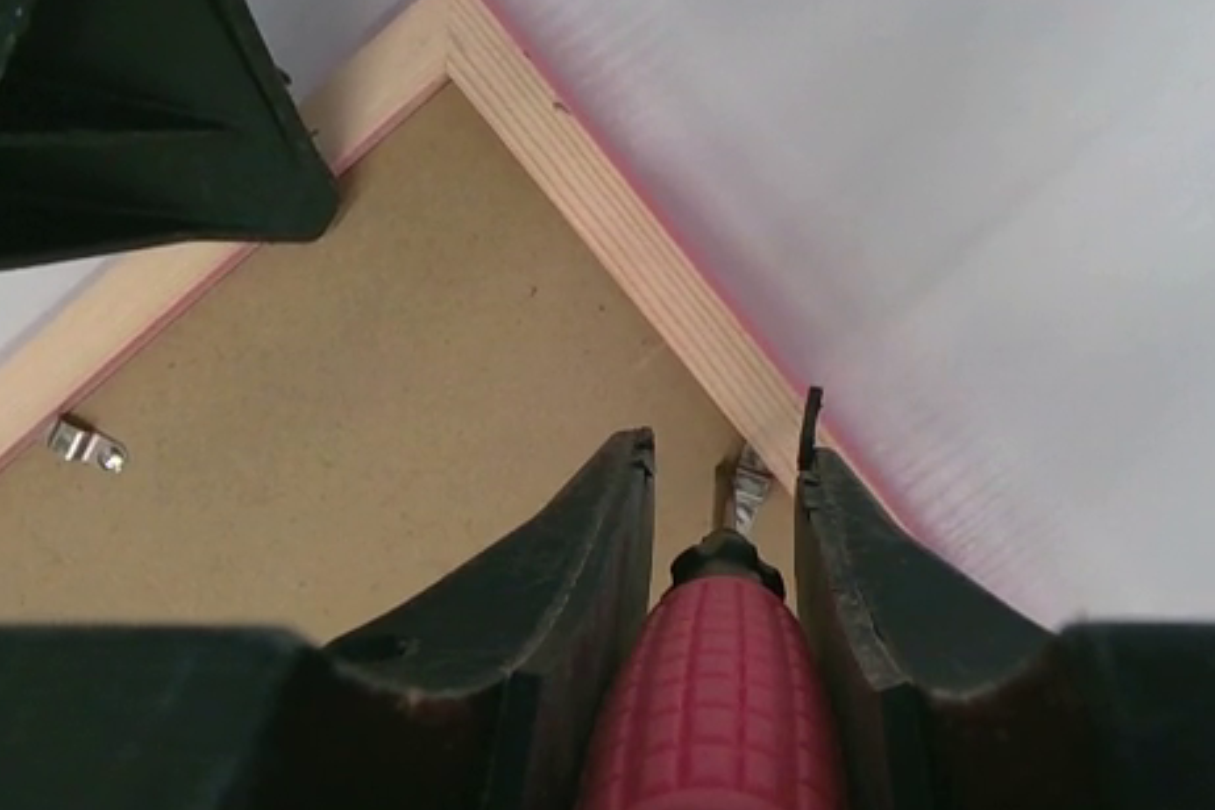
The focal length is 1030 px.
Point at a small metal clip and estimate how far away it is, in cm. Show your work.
Position in the image: (72, 440)
Endpoints: (51, 430), (123, 466)
Size in pixels = sqrt((123 - 51)^2 + (466 - 430)^2) = 80 px
True size ≈ 1.6 cm
Depth = focal length * true size / size in pixels = 1030 * 1.6 / 80 = 20.6 cm
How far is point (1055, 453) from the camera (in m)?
0.23
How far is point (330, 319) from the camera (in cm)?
21.4
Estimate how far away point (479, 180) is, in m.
0.21
